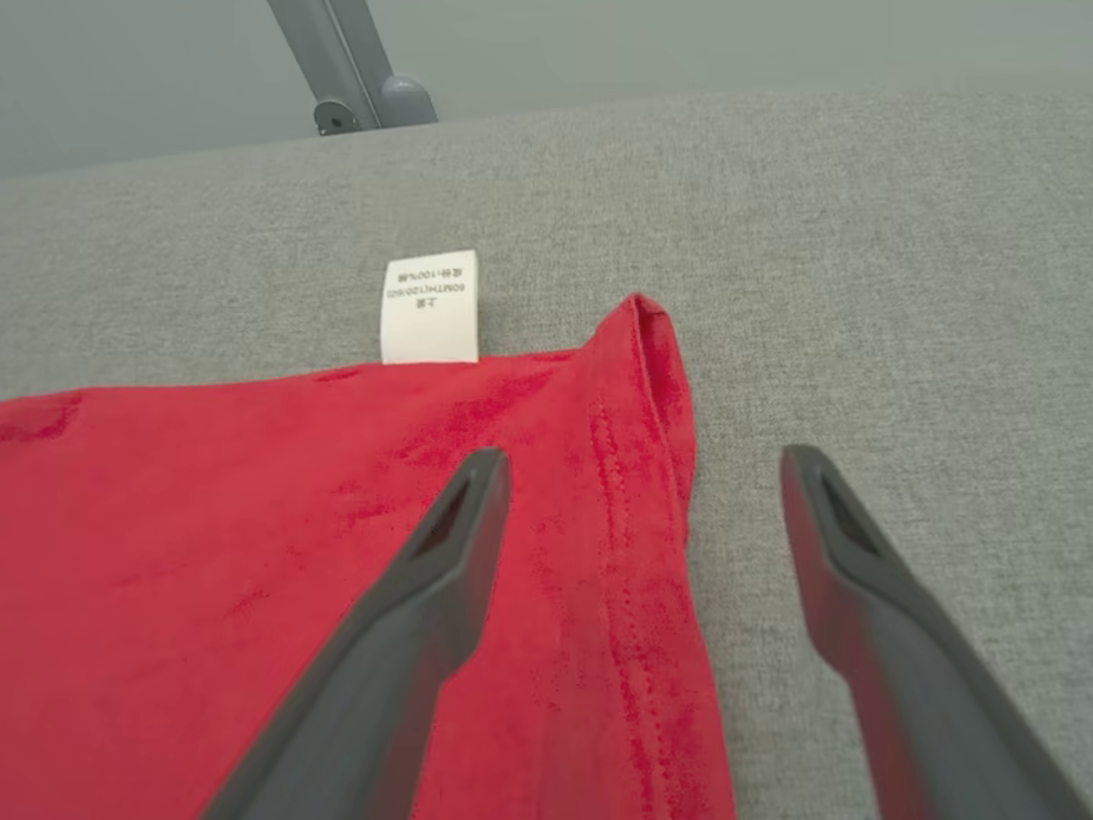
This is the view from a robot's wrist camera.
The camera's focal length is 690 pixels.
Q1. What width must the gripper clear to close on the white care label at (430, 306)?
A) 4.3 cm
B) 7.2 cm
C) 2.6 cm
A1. C)

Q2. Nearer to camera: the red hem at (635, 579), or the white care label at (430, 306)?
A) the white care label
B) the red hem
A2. B)

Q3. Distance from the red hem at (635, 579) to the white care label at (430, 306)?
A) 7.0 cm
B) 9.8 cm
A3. B)

